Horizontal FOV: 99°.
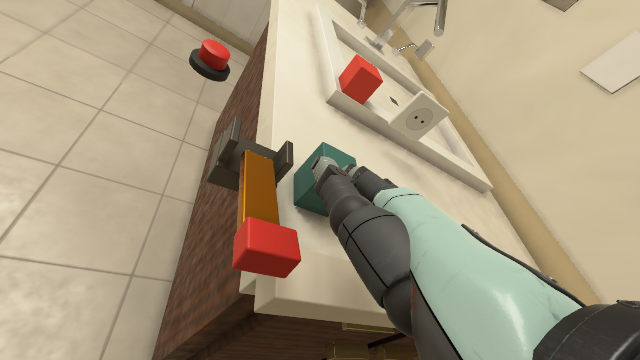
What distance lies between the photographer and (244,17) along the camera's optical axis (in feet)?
6.996

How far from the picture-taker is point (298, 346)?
0.589 meters

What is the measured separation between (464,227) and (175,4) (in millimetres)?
2568

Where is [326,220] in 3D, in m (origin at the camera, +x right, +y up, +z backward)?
(0.008, -0.049, -0.335)

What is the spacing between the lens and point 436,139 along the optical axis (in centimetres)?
87.0

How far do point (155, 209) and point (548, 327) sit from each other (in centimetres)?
127.6

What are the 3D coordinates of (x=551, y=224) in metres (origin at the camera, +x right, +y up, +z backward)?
(0.613, -0.118, -0.728)

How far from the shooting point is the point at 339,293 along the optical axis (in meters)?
0.256

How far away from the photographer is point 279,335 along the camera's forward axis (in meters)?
0.505

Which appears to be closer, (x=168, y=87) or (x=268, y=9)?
(x=168, y=87)

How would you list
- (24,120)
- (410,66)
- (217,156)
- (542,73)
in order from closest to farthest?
1. (217,156)
2. (542,73)
3. (24,120)
4. (410,66)

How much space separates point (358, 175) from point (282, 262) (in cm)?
7.4

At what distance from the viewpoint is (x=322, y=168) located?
16.5 centimetres

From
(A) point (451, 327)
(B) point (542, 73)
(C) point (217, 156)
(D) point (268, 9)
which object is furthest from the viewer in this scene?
(D) point (268, 9)

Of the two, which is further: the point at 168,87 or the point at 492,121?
the point at 168,87

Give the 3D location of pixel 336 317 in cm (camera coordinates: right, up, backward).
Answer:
(1.6, -13.5, -27.0)

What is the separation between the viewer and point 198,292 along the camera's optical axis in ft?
2.126

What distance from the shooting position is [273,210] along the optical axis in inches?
7.76

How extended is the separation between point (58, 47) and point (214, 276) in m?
1.478

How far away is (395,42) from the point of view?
164.8 cm

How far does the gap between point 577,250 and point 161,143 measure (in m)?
1.565

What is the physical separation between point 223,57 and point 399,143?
1.384 ft
